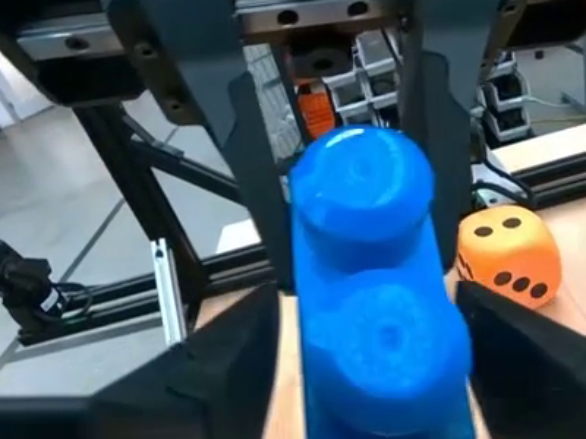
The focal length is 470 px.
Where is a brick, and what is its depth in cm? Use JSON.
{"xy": [377, 305], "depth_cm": 7.7}
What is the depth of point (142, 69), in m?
0.13
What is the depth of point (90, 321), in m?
0.66
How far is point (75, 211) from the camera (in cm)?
341.0
